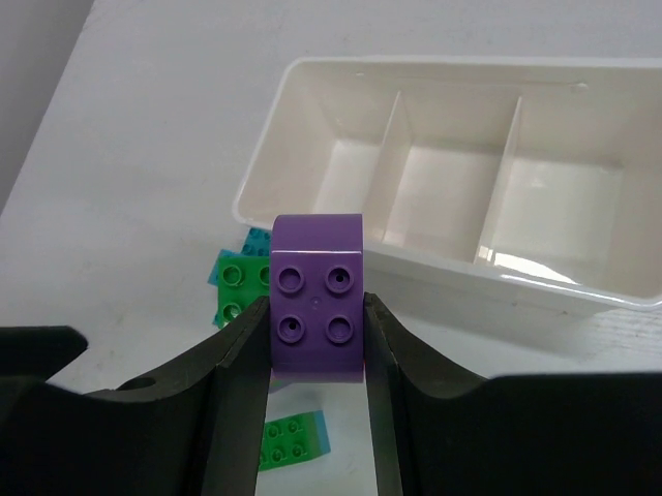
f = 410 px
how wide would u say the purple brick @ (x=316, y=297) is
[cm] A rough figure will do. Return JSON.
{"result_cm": 3}
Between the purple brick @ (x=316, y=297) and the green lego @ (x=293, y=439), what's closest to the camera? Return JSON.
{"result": "purple brick"}
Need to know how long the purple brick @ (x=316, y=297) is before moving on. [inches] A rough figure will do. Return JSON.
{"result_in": 2}
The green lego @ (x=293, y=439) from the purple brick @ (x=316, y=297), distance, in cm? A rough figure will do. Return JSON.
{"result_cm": 20}
